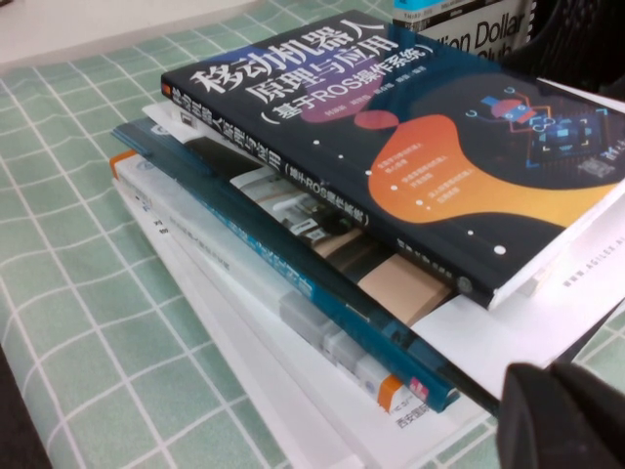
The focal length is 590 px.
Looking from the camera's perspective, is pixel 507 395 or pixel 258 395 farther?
pixel 258 395

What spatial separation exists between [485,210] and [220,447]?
0.628 feet

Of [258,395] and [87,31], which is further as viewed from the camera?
[87,31]

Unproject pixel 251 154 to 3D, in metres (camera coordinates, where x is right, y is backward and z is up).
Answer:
(-0.031, -0.338, 0.050)

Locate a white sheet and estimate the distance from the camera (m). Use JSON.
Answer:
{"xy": [576, 283], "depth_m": 0.281}

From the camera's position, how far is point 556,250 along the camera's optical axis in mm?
266

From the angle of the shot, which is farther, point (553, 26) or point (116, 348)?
point (553, 26)

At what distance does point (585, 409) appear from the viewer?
0.095 m

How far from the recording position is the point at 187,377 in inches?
14.32

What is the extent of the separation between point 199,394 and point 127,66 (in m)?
0.466

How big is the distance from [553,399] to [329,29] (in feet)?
1.238

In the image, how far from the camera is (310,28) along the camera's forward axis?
16.90 inches

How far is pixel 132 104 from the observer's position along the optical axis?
62.8 cm

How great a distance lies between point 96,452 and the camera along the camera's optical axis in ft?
1.079

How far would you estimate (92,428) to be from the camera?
0.340 metres

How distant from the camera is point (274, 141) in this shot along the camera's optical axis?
1.054ft

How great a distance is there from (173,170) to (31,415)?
0.169 metres

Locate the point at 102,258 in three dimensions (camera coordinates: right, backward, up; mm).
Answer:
(-154, -452, -13)
